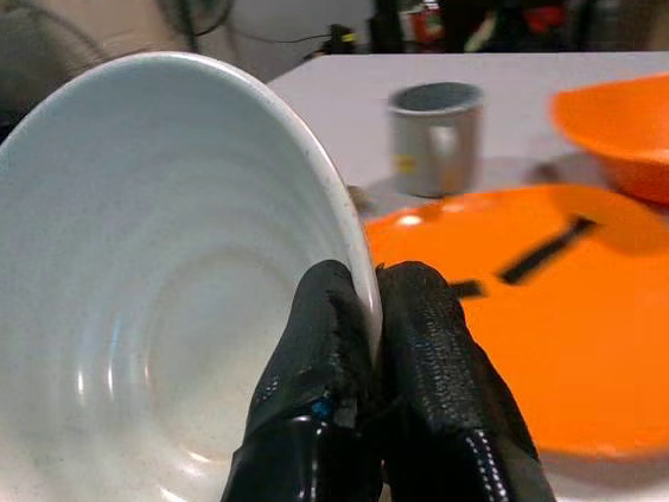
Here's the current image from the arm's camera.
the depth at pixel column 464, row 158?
about 38.7cm
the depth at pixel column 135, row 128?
about 13.3cm
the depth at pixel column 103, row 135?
about 13.6cm
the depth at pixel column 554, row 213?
about 35.1cm
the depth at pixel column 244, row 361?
about 14.4cm
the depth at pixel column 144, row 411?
about 15.6cm
